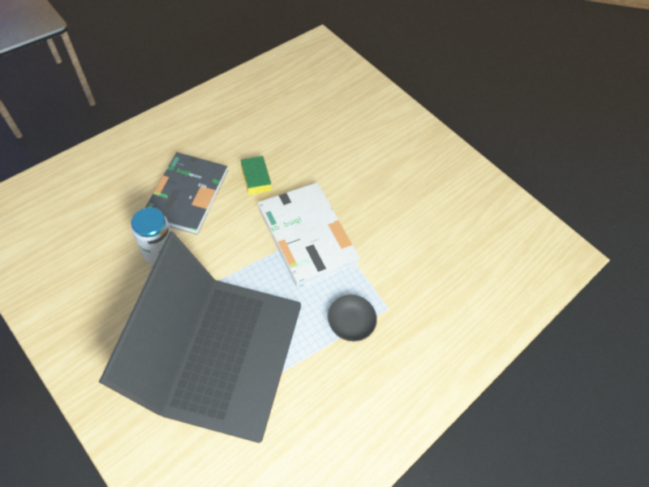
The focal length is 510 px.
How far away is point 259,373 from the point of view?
1.05 m

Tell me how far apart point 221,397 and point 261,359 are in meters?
0.11

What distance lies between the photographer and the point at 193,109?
4.660ft

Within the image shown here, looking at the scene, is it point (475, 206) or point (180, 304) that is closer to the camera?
point (180, 304)

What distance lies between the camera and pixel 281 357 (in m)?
1.07

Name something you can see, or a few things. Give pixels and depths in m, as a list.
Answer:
- sponge (255,174): 1.284 m
- book (187,191): 1.256 m
- bowl (352,317): 1.143 m

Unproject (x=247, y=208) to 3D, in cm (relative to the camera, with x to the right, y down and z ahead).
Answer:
(-19.1, -8.8, 127.1)

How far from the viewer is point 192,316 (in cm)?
107.7

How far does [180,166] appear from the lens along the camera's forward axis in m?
1.29

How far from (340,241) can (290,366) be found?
315 mm

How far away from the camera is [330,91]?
150.3 centimetres

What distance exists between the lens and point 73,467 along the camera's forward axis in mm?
1780

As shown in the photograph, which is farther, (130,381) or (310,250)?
(310,250)

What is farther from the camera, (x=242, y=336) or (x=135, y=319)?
(x=242, y=336)

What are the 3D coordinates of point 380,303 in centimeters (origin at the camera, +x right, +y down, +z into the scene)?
(13.0, 13.7, 117.2)

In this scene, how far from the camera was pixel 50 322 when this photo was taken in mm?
1082

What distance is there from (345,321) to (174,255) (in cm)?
39.5

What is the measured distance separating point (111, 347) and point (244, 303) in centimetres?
28.8
